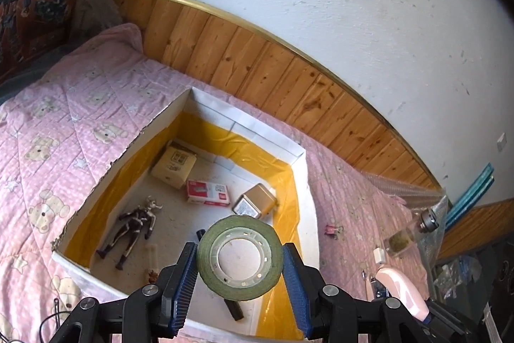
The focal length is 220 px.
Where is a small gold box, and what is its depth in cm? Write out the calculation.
Position in the image: (255, 203)
Endpoints: (243, 193), (265, 215)
Size in pixels = √((265 − 243)² + (215 − 193)²) = 31 px
True size ≈ 4.7 cm
Depth = focal length × true size ÷ size in pixels = 220 × 4.7 ÷ 31 = 33.4 cm
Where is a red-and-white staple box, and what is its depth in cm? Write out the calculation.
Position in the image: (208, 192)
Endpoints: (186, 190), (229, 196)
Size in pixels = √((229 − 186)² + (196 − 190)²) = 43 px
True size ≈ 7.1 cm
Depth = focal length × true size ÷ size in pixels = 220 × 7.1 ÷ 43 = 36.3 cm
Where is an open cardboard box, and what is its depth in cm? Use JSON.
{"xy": [307, 205], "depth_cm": 28.6}
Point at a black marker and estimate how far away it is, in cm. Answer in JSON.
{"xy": [232, 308], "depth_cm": 25.2}
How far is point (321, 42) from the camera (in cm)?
48.7
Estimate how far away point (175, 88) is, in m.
0.522
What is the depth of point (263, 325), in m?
0.237
